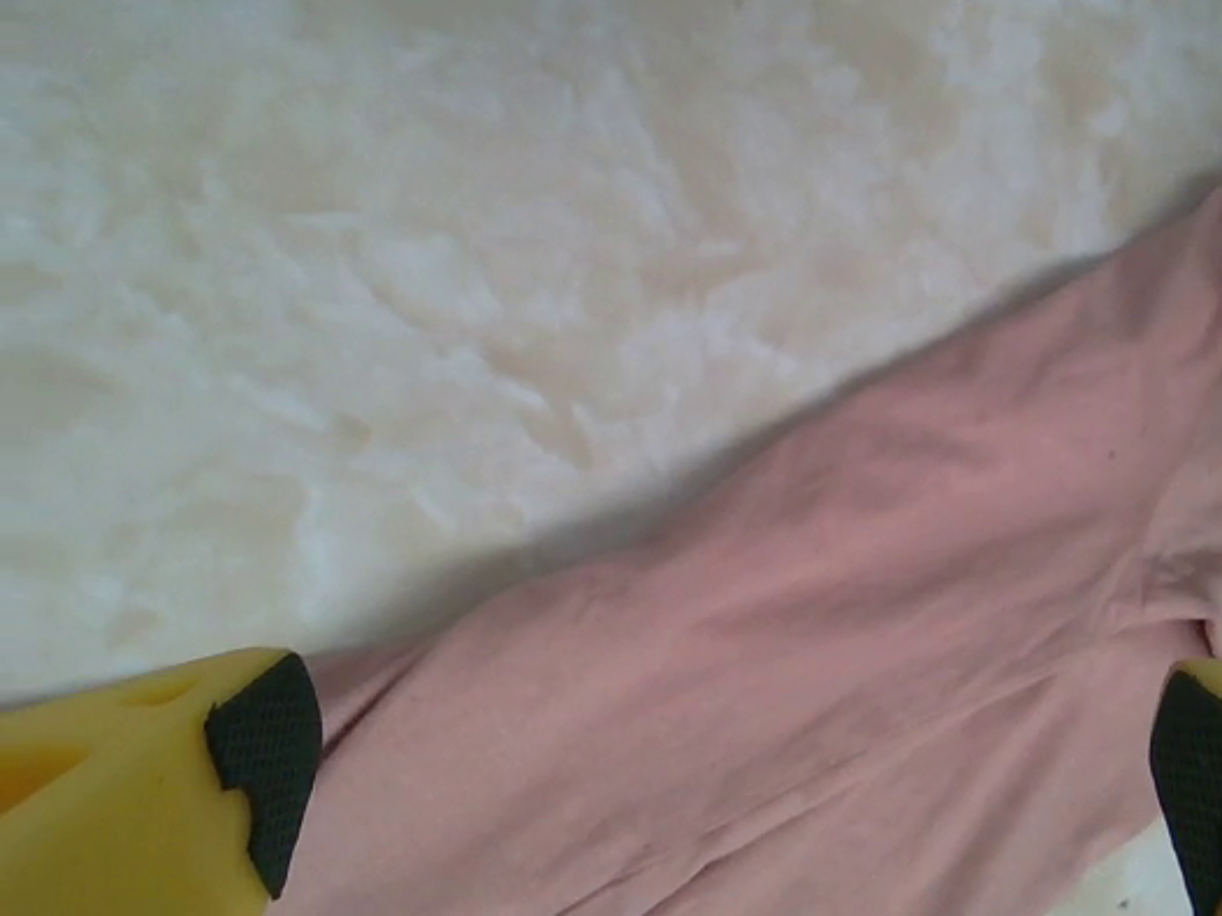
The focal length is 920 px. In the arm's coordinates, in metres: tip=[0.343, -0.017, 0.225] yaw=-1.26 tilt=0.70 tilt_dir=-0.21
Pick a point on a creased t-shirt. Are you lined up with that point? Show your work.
Creased t-shirt: at (863, 689)
Spot straight below the gripper: (472, 561)
Error right in the picture ≈ 0.139 m
Error up in the picture ≈ -0.049 m
Picture right, in the arm's axes = (cos(yaw), sin(yaw)) = (cos(-1.26), sin(-1.26)) = (0.306, -0.952)
Picture up, in the arm's axes = (-sin(yaw), cos(yaw)) = (0.952, 0.306)
Move = error right · picture right + error up · picture up = 0.139 · (0.306, -0.952) + (-0.049) · (0.952, 0.306) = (-0.004, -0.147) m
Target = tip + move = (0.343, -0.017) + (-0.004, -0.147) = (0.339, -0.164) m
Length of the move = √((-0.004)² + (-0.147)²) = 0.147 m
Lined up (within 0.02 m)? 0.147 ≥ 0.02, so no
